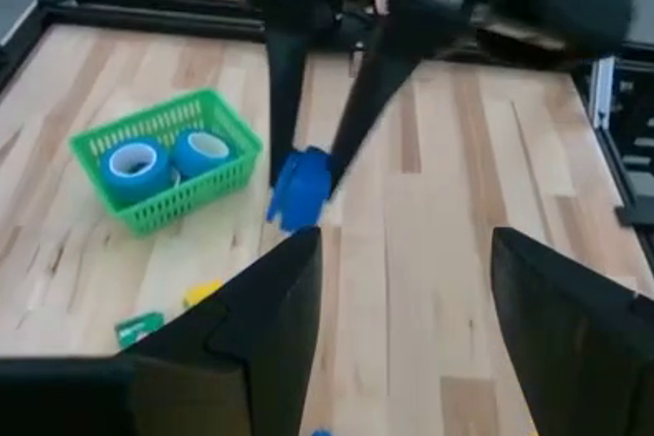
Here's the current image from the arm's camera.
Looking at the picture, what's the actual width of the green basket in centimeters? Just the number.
15.0
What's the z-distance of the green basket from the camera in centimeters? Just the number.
57.8
